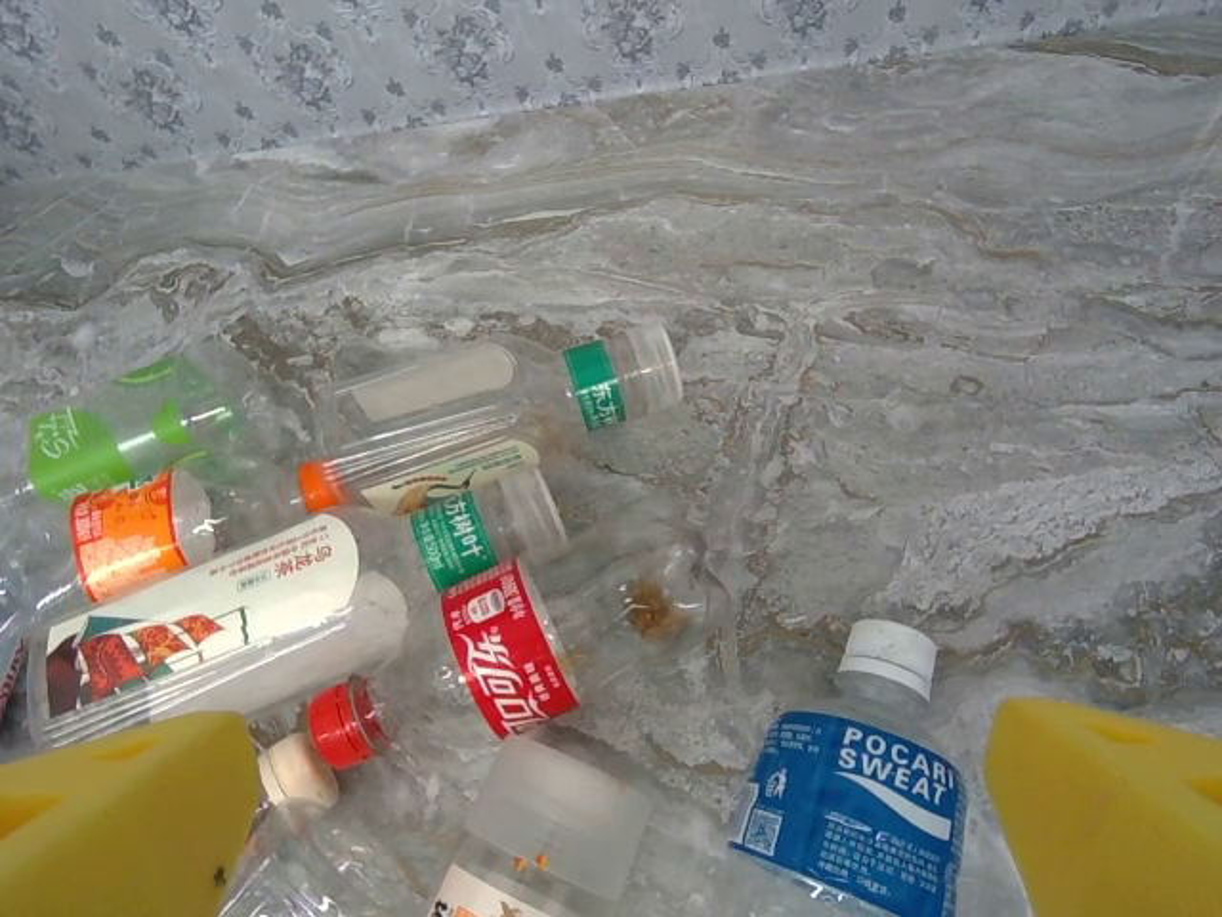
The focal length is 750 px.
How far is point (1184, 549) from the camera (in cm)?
29.9
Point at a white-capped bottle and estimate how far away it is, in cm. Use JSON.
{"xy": [854, 805], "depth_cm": 21.7}
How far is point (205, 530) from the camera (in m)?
0.322
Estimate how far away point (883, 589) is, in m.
0.309
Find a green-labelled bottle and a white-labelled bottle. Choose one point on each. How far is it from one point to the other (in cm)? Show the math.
Green-labelled bottle: at (602, 383), depth ≈ 32.8 cm
White-labelled bottle: at (201, 633), depth ≈ 27.0 cm
Gap in the image plane ≈ 17.5 cm
Depth gap = 32.8 - 27.0 = 5.8 cm
Total distance = sqrt(gap in the image plane^2 + depth gap^2) = sqrt(17.5^2 + 5.8^2) = 18.4 cm
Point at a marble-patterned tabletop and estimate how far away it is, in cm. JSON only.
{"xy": [955, 287], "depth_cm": 38.5}
